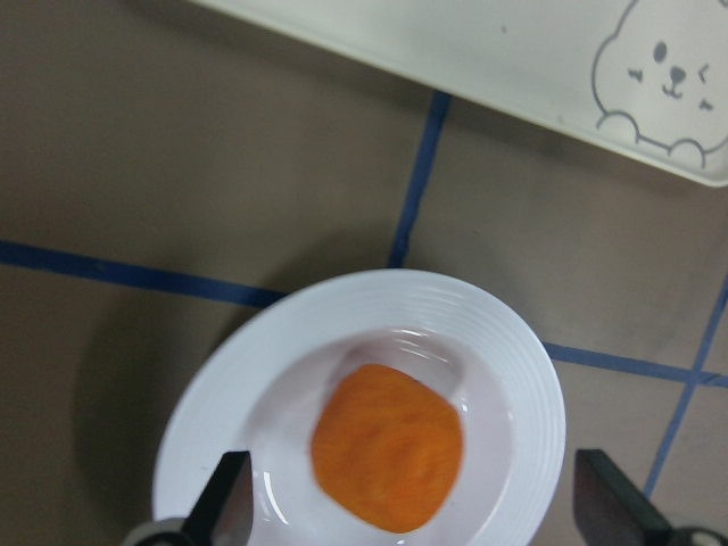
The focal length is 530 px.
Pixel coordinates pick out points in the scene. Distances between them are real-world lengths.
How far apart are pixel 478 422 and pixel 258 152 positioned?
195mm

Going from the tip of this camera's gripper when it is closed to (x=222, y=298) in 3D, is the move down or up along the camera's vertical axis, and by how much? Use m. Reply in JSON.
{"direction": "up", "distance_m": 0.046}

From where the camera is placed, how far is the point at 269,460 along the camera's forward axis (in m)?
0.28

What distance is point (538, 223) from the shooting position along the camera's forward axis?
0.30 meters

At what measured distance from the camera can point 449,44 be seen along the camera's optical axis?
257mm

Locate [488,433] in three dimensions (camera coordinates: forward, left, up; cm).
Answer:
(30.9, -7.1, -9.3)

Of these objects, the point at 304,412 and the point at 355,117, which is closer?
the point at 355,117

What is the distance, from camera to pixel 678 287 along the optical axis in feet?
1.14

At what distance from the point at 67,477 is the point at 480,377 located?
0.711 ft

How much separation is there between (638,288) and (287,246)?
0.746 ft

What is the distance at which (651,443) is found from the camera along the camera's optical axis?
1.237ft

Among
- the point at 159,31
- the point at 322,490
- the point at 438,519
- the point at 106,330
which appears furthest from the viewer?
the point at 438,519

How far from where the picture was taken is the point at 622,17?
28.1 centimetres

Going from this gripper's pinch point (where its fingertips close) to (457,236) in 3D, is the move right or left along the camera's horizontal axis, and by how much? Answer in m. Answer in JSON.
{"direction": "right", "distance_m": 0.037}

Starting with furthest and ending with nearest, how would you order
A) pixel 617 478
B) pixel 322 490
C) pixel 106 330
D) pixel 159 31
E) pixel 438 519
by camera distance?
1. pixel 438 519
2. pixel 322 490
3. pixel 106 330
4. pixel 159 31
5. pixel 617 478

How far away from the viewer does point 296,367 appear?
0.26 meters

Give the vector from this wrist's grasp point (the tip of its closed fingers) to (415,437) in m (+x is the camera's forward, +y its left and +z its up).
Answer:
(0.098, -0.011, -0.022)

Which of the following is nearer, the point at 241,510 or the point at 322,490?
the point at 241,510

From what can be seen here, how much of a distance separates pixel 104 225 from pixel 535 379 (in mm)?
232

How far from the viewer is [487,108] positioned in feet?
0.90

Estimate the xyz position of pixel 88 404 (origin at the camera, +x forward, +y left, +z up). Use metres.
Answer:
(0.252, 0.133, -0.062)

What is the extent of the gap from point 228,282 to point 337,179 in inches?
2.91

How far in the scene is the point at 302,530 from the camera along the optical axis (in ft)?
0.97

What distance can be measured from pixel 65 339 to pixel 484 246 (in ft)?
0.71

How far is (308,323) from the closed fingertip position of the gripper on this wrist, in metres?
0.10

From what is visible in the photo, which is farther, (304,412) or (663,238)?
(663,238)

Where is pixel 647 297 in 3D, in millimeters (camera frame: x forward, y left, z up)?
(341, -182, -14)
